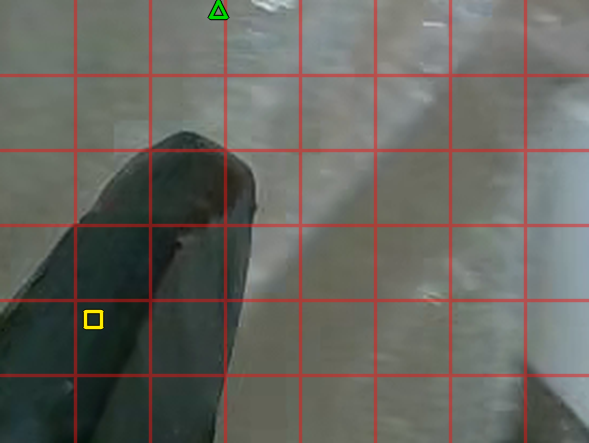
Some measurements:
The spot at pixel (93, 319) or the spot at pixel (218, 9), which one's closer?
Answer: spot at pixel (93, 319)
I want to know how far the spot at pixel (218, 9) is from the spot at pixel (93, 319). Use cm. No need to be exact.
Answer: 20
